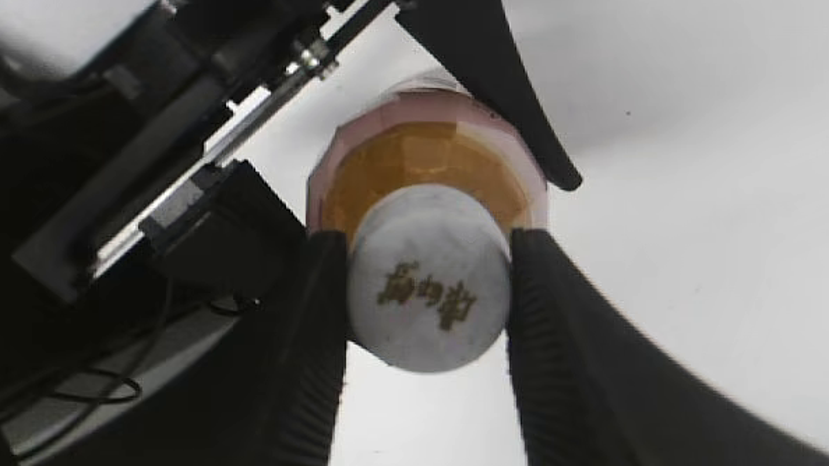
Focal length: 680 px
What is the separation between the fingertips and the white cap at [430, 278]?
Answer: 0.007 metres.
